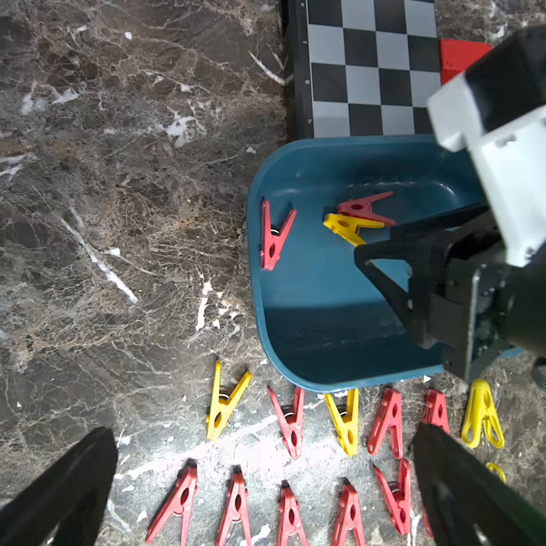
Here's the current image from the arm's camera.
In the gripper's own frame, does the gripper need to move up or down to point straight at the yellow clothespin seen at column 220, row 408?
In gripper coordinates, the vertical direction toward the yellow clothespin seen at column 220, row 408 is down.

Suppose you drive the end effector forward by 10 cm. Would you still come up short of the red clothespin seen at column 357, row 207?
Yep

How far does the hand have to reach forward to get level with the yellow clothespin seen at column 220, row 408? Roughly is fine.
Ignoring sideways offset, the yellow clothespin seen at column 220, row 408 is ahead of the fingertips along the approach axis by 11 cm.

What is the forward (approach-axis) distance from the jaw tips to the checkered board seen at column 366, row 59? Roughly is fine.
Only counting the approach direction, the checkered board seen at column 366, row 59 is forward of the fingertip plane by 26 cm.

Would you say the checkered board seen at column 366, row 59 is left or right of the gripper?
Relative to the end effector, the checkered board seen at column 366, row 59 falls on the right.

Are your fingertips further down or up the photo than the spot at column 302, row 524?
In the photo, the fingertips appear further up.

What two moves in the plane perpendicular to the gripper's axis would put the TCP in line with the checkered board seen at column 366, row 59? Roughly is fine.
The sideways and vertical offset from the gripper's axis to the checkered board seen at column 366, row 59 is 9 cm to the right and 12 cm up.

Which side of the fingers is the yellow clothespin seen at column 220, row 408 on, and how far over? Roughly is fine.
The arm's lateral step to align the jaws with the yellow clothespin seen at column 220, row 408 is 3 cm to the left.

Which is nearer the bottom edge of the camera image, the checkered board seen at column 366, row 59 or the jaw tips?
The jaw tips are closer to the bottom edge than the checkered board seen at column 366, row 59.

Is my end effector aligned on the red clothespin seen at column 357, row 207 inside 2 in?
Nope

